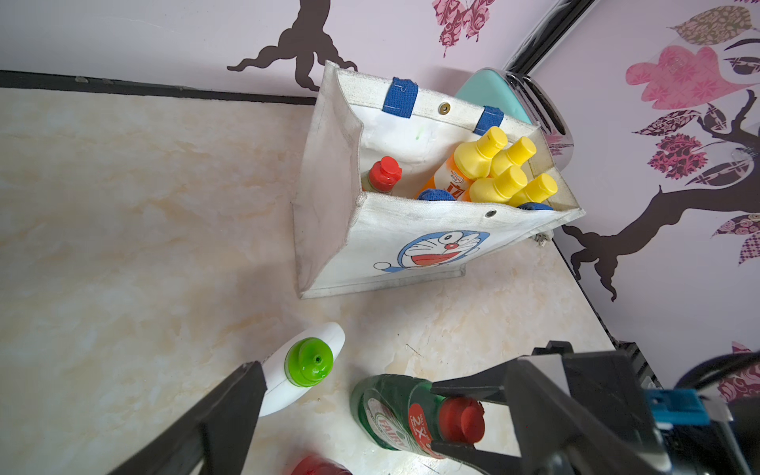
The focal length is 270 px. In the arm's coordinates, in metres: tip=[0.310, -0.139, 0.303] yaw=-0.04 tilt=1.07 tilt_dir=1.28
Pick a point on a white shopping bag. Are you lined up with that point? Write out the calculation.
White shopping bag: at (373, 241)
Spot straight below the gripper: (287, 394)
Gap right in the picture ≈ 0.042 m
Gap up in the picture ≈ 0.120 m
Picture right, in the arm's axes = (cos(yaw), sin(yaw)) = (cos(-0.04), sin(-0.04)) = (0.999, -0.040)
Picture up, in the arm's axes = (-sin(yaw), cos(yaw)) = (0.040, 0.999)
Move = gap right · picture right + gap up · picture up = 0.042 · (0.999, -0.040) + 0.120 · (0.040, 0.999) = (0.047, 0.118) m
New position = tip + move = (0.310, -0.139) + (0.047, 0.118) = (0.357, -0.021) m
Length of the move = √(0.047² + 0.118²) = 0.127 m
Lined up (within 0.02 m)? 0.127 ≥ 0.02, so no
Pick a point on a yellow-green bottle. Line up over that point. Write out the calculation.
Yellow-green bottle: at (513, 155)
Spot straight below the gripper: (287, 394)
Gap right in the picture ≈ 0.221 m
Gap up in the picture ≈ 0.253 m
Picture right, in the arm's axes = (cos(yaw), sin(yaw)) = (cos(-0.04), sin(-0.04)) = (0.999, -0.040)
Picture up, in the arm's axes = (-sin(yaw), cos(yaw)) = (0.040, 0.999)
Move = gap right · picture right + gap up · picture up = 0.221 · (0.999, -0.040) + 0.253 · (0.040, 0.999) = (0.231, 0.244) m
New position = tip + move = (0.310, -0.139) + (0.231, 0.244) = (0.541, 0.105) m
Length of the move = √(0.231² + 0.244²) = 0.336 m
Already lined up (within 0.02 m)? 0.336 ≥ 0.02, so no
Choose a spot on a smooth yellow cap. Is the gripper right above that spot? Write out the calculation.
Smooth yellow cap: at (492, 142)
Spot straight below the gripper: (287, 394)
Gap right in the picture ≈ 0.169 m
Gap up in the picture ≈ 0.241 m
Picture right, in the arm's axes = (cos(yaw), sin(yaw)) = (cos(-0.04), sin(-0.04)) = (0.999, -0.040)
Picture up, in the arm's axes = (-sin(yaw), cos(yaw)) = (0.040, 0.999)
Move = gap right · picture right + gap up · picture up = 0.169 · (0.999, -0.040) + 0.241 · (0.040, 0.999) = (0.178, 0.234) m
New position = tip + move = (0.310, -0.139) + (0.178, 0.234) = (0.488, 0.095) m
Length of the move = √(0.178² + 0.234²) = 0.294 m
Lined up (within 0.02 m)? 0.294 ≥ 0.02, so no
